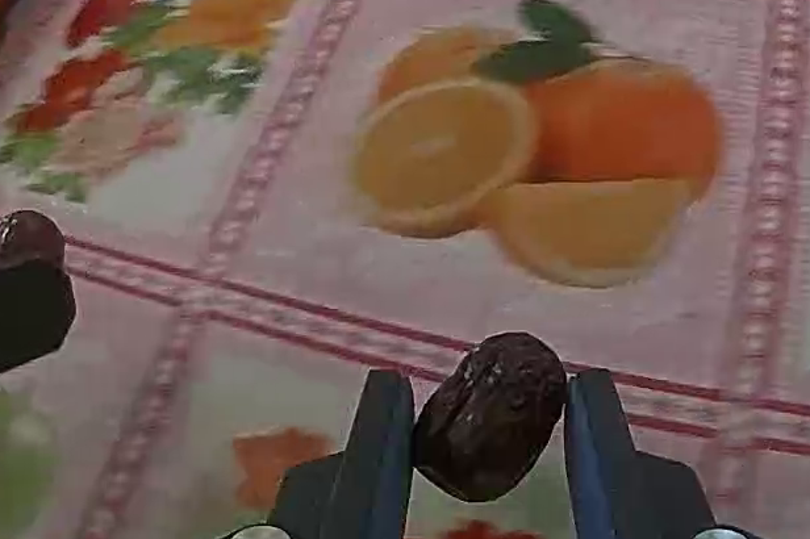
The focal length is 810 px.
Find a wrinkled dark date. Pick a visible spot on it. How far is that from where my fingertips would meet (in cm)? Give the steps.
Where the fingertips would meet: at (486, 408), depth ≈ 12.9 cm
Wrinkled dark date: at (493, 416), depth ≈ 11.4 cm
Forward = object depth - fingertip depth = 11.4 - 12.9 = -1.5 cm
Right of the fingertips ≈ 0.1 cm
Down from the fingertips ≈ -0.3 cm
Distance = √(forward² + right² + down²) = √((-1.5)² + 0.1² + (-0.3)²) = 1.5 cm
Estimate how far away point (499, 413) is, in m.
0.114
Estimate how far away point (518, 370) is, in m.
0.118
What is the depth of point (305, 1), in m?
0.230
